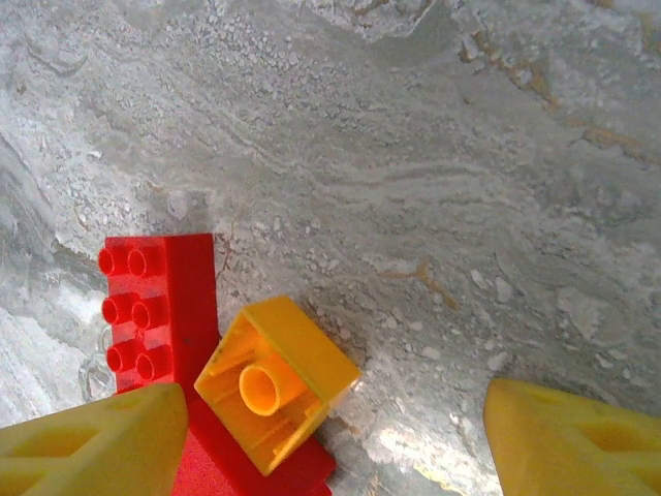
**Question:** Work out whether the orange-yellow lego seen at (277, 382) or the red lego seen at (160, 305) is the more distant one.
**Answer:** I think the red lego.

**Question:** Work out whether the spot at pixel (412, 199) or the spot at pixel (180, 365) is the more distant one.
**Answer:** I think the spot at pixel (180, 365).

**Question:** Work out whether the spot at pixel (417, 394) or the spot at pixel (71, 273) is the more distant one.
**Answer:** I think the spot at pixel (71, 273).

**Question:** Work out whether the spot at pixel (14, 166) or the spot at pixel (244, 279) is the more distant one.
**Answer:** I think the spot at pixel (14, 166).

**Question:** Give me the direct distance from the spot at pixel (363, 427) to the red lego seen at (160, 305).
**Answer:** About 70 mm.

